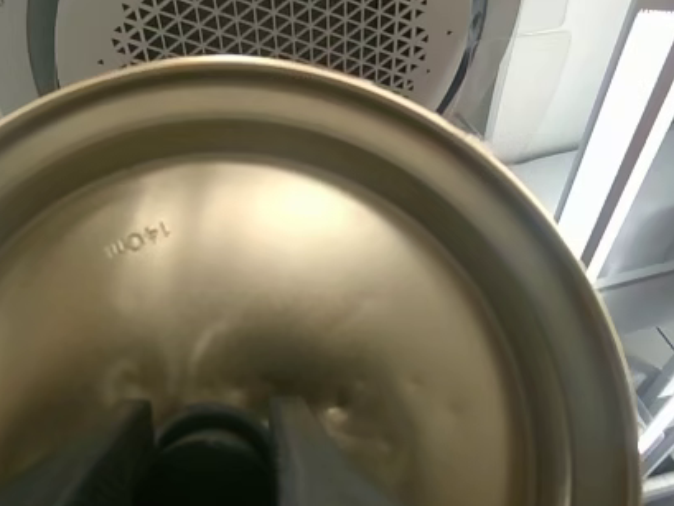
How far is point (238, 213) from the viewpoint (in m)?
0.145

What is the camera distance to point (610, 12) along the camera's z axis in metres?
1.503

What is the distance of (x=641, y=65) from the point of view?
4.671 feet

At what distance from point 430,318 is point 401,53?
3.669 feet

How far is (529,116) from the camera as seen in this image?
1393 mm

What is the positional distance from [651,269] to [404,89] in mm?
1435

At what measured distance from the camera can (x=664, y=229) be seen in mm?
2145

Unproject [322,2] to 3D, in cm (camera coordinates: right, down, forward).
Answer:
(-2.7, -42.1, 108.2)

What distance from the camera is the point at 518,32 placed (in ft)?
4.228

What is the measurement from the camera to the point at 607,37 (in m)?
1.544

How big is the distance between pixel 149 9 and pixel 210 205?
975mm

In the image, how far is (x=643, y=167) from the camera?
165.7 cm

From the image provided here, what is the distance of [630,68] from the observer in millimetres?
1424

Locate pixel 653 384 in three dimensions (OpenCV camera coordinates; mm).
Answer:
(1683, 708, 3557)

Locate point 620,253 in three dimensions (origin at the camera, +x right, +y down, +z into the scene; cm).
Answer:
(91.1, 0.1, 215.2)
